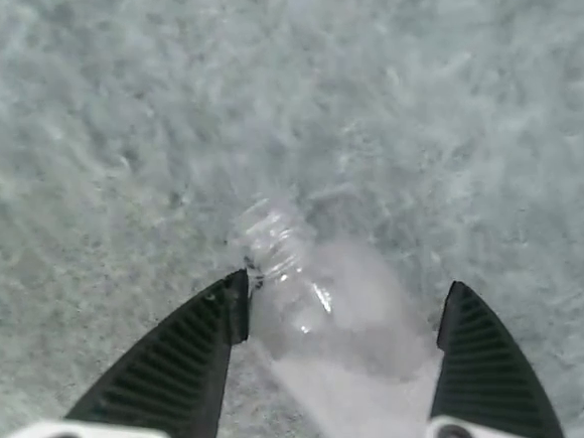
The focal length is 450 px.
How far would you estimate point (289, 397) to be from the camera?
158mm

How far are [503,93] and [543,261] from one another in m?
0.05

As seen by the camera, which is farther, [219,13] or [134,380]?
[219,13]

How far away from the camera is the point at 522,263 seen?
131mm

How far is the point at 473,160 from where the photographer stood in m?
0.12

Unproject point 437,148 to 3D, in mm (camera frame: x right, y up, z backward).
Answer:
(39, 19, -122)

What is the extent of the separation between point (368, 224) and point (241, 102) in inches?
1.95

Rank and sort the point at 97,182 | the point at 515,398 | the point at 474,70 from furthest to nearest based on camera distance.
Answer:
the point at 97,182 → the point at 474,70 → the point at 515,398

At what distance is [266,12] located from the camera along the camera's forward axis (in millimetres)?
114

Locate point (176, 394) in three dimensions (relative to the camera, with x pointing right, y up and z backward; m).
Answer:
(-0.023, -0.035, -0.091)

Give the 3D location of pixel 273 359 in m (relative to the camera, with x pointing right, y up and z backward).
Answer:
(-0.006, -0.048, -0.154)

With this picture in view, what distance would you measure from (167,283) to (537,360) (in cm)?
11.9

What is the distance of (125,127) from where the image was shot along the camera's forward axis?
0.13m

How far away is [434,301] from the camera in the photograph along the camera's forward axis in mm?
138

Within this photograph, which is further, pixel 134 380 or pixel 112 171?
pixel 112 171

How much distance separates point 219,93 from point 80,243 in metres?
0.07

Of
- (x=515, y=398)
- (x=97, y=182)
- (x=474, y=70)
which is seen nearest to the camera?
(x=515, y=398)

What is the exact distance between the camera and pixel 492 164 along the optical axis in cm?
12.2

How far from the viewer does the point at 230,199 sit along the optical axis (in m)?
0.13

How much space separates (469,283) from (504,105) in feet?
0.17

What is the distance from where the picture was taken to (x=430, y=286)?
0.14 m
